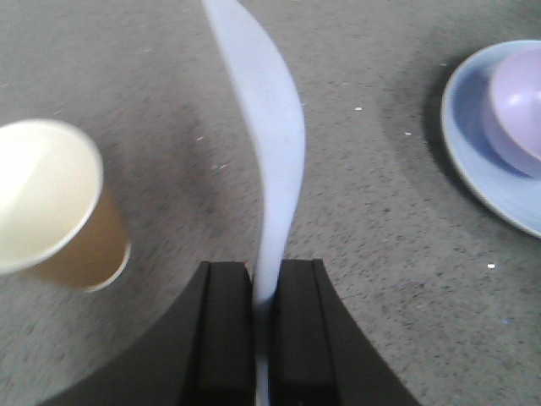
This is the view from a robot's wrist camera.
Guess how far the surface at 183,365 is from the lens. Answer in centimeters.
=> 7.1 centimeters
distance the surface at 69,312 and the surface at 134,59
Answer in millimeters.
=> 266 millimeters
